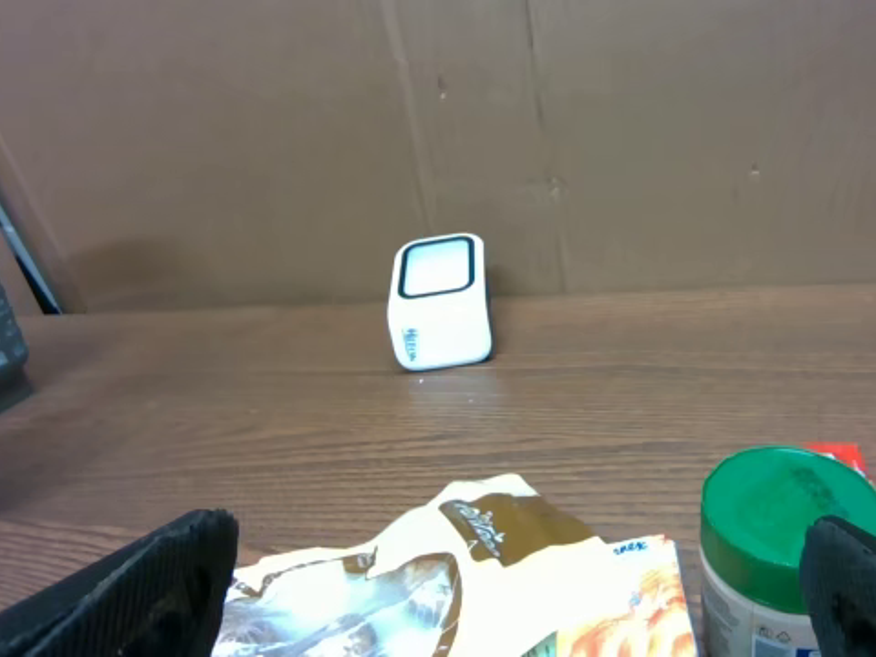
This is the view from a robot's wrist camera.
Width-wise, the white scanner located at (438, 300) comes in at 0.090 m.
